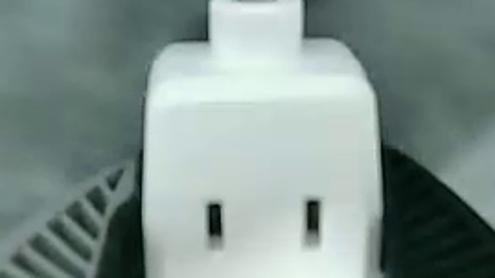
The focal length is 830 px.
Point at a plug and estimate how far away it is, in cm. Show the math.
Pixel: (260, 115)
Edge pixels: (142, 209), (379, 209)
Apparent span = 379 - 142 = 237 px
Actual span: about 2.9 cm
Depth = focal length * actual span / apparent span = 830 * 2.9 / 237 = 10.2 cm
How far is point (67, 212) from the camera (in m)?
0.103
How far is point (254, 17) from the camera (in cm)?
10.0
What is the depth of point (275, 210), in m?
0.100
